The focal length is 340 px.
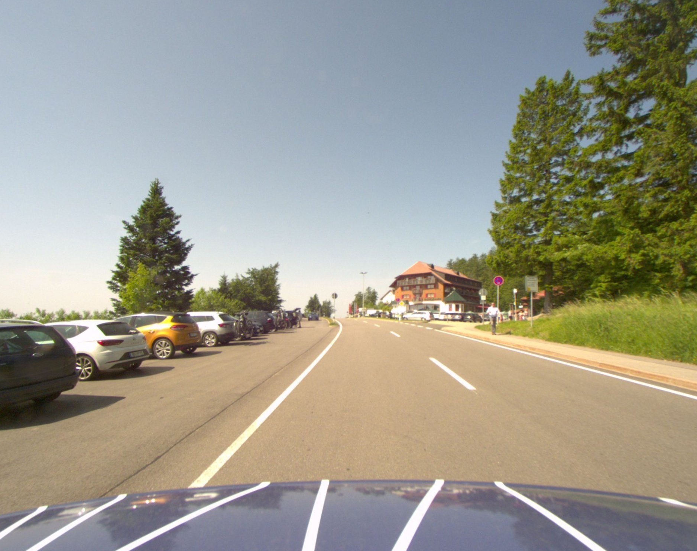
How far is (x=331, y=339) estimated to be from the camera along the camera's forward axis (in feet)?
58.4

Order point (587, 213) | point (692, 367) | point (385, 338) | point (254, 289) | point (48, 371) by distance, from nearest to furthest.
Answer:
point (48, 371), point (692, 367), point (385, 338), point (587, 213), point (254, 289)

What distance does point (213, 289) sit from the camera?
1808 inches

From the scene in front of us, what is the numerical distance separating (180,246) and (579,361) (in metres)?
24.1

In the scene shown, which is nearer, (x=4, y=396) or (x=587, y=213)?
(x=4, y=396)

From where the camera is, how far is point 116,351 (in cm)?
757

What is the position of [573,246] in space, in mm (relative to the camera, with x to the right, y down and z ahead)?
(14850, -1751, 23992)

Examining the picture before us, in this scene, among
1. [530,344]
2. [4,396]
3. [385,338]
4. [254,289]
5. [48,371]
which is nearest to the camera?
[4,396]

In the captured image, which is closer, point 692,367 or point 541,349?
point 692,367

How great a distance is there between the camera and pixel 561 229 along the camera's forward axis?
24.3m

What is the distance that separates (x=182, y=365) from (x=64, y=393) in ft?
17.1

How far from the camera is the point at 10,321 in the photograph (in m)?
22.1

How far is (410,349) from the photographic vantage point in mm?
13156

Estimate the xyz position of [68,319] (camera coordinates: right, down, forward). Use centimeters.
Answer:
(-2258, 356, 2539)

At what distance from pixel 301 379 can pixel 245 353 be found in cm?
560

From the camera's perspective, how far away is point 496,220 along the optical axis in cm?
2895

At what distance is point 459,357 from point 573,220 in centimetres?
1903

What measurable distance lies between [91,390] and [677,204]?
982 inches

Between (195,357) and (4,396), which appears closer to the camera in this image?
(4,396)

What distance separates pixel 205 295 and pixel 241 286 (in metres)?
6.89

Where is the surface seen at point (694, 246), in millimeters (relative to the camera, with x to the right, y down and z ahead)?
(15824, -1215, 16967)

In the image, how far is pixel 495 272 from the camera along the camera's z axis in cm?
2788

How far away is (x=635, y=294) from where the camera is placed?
20863 mm
